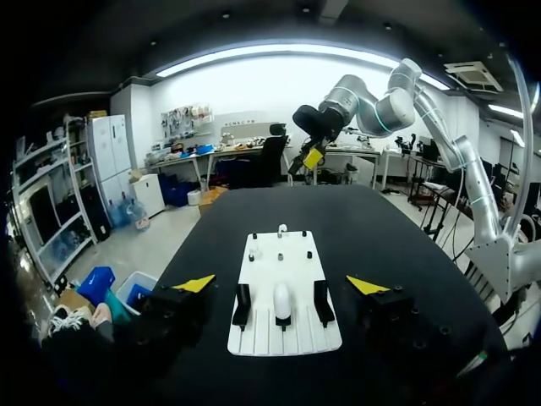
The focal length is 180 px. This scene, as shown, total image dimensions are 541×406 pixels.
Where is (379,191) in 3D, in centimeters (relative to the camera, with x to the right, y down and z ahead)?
(174.1, -38.4, 285.2)

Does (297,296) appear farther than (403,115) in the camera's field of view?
No

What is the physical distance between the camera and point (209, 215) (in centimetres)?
57.0

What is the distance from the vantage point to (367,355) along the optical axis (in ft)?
0.546

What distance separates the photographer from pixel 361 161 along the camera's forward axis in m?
3.041

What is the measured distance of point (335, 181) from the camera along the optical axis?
289.6 centimetres

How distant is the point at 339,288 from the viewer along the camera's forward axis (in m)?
0.291

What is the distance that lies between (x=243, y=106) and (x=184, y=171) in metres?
1.591

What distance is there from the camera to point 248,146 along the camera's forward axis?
8.322ft

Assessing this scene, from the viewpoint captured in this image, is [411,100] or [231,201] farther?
[231,201]

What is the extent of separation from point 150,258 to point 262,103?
113.57 inches

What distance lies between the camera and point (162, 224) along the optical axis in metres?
2.046

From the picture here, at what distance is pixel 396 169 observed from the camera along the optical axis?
10.250 ft

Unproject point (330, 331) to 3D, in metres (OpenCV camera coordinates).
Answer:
(0.068, 0.171, 0.208)

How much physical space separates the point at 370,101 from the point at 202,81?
11.344 feet

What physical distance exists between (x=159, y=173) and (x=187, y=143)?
0.791m

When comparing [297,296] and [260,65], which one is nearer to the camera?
[297,296]

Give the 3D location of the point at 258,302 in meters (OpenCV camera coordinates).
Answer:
(-0.040, 0.146, 0.264)

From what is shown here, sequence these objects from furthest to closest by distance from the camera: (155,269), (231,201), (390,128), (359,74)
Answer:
(359,74) > (155,269) > (231,201) > (390,128)

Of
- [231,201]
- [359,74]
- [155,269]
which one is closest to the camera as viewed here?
[231,201]

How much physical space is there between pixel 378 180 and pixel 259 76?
9.753 feet

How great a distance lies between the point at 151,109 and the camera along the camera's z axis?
8.256 feet

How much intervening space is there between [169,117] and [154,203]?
181.4 cm
